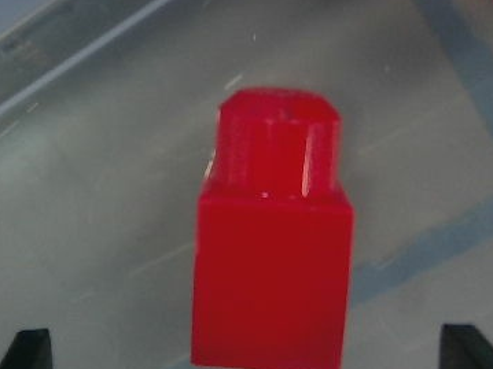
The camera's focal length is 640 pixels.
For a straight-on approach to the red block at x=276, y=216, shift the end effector 0 centimetres to the right and 4 centimetres up.
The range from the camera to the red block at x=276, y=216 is 13 centimetres.
